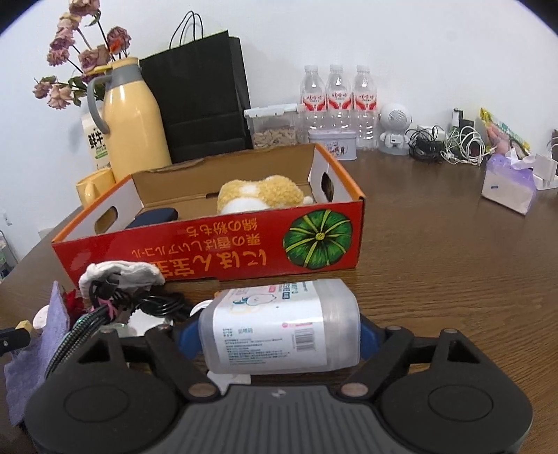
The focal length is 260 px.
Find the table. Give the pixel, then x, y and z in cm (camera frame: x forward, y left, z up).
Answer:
(453, 265), at (22.6, -18.1, -1.5)

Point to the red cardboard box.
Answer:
(216, 250)

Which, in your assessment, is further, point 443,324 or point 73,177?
point 73,177

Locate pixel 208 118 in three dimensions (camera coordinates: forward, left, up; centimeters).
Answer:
(52.8, 16.7, 30.8)

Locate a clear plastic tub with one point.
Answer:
(281, 330)

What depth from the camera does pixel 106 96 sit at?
0.38 m

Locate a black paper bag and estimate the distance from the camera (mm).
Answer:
(199,101), 507 mm

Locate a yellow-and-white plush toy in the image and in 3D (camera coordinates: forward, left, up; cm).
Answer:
[260, 194], at (27.6, 2.1, 6.2)

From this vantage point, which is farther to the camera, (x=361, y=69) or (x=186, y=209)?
(x=361, y=69)

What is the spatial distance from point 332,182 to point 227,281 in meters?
0.16

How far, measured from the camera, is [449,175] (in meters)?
0.44

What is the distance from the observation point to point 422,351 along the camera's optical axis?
0.08m

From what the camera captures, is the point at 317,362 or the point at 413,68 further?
the point at 413,68

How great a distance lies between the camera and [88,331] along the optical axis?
0.438 feet

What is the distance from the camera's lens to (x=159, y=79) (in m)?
0.48

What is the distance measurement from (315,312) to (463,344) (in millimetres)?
65

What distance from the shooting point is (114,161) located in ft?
1.48

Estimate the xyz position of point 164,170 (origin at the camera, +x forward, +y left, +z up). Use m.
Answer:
(0.393, 0.195, 0.138)

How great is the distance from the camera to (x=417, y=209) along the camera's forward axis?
330 millimetres

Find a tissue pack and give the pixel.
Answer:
(509, 185)

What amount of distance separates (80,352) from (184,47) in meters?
0.64

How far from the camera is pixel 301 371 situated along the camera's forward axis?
111 millimetres

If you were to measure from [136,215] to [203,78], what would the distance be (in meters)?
0.34
